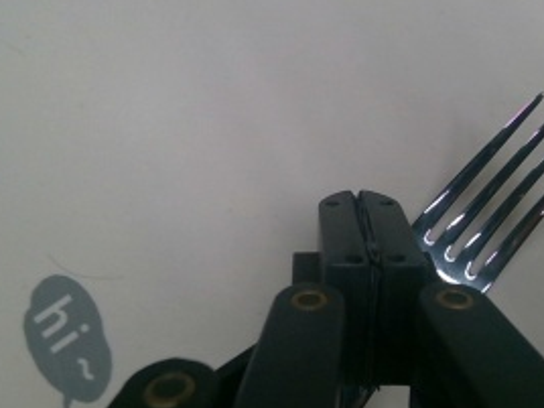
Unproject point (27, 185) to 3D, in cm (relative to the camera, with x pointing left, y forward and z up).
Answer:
(6.6, 12.7, 0.5)

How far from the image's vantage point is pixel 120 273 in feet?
0.391

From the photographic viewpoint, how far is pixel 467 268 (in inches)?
3.67

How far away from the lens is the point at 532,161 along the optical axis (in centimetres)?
11.3

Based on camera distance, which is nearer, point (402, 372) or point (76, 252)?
point (402, 372)

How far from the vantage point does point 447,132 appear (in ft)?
0.386

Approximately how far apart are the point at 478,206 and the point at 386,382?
0.188 ft

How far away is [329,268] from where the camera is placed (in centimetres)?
7.5

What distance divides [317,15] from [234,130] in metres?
0.043

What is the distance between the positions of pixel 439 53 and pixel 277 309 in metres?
0.094

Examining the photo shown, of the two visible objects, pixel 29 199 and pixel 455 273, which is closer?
pixel 455 273

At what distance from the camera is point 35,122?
131 mm

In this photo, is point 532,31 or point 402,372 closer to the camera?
point 402,372

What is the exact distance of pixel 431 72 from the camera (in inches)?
4.81

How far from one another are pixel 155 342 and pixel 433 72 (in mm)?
105

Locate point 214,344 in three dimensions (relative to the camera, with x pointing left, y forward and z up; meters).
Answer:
(0.014, 0.113, -0.035)

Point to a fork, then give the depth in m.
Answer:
[512, 197], 0.111 m

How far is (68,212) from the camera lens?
12.5 centimetres
